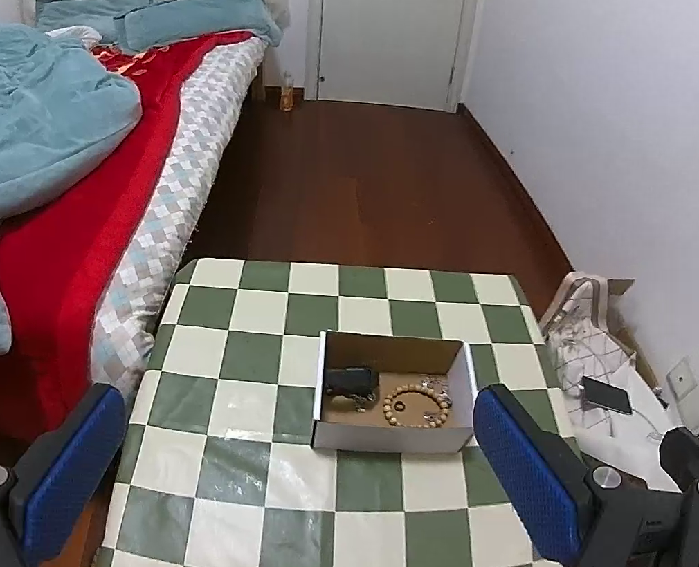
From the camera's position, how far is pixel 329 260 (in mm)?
1341

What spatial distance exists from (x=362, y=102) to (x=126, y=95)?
1759mm

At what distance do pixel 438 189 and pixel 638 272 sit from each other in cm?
93.8

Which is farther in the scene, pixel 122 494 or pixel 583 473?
pixel 122 494

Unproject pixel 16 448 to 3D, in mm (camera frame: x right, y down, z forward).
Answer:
(-752, 403, 706)

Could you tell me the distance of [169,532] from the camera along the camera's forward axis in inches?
13.99

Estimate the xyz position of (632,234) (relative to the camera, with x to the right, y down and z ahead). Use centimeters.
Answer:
(82.4, -12.6, 102.5)

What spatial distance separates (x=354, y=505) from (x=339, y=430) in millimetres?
89

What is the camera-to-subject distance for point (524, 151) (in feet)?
5.487

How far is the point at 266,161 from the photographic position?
174.6 cm

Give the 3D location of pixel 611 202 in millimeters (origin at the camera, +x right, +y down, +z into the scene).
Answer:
(821, -233, 1120)

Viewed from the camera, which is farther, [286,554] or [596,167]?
[596,167]

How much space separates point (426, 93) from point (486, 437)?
2.531 metres

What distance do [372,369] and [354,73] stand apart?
2.147 m

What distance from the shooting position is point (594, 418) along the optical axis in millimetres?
792

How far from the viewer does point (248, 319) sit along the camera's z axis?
57.6 centimetres

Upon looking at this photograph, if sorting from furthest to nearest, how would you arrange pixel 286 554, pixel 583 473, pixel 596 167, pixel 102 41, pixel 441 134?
1. pixel 441 134
2. pixel 102 41
3. pixel 596 167
4. pixel 286 554
5. pixel 583 473

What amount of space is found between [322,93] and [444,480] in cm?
228.4

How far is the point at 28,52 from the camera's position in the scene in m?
0.866

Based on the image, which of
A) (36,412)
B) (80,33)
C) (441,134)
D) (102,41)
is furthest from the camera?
(441,134)

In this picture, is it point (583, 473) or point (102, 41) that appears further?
point (102, 41)

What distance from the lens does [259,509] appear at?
39.3 cm

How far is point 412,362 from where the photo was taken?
52.7cm
